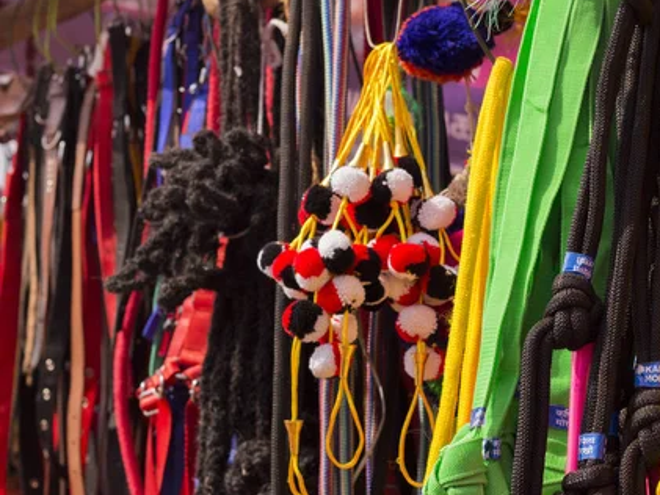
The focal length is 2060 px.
real distance the blue pom-pom @ <439, 44> to the yellow cord loop @ <348, 400>: 0.3 m
the yellow cord loop @ <348, 400>/the leather strap @ <79, 323> closer to camera: The yellow cord loop
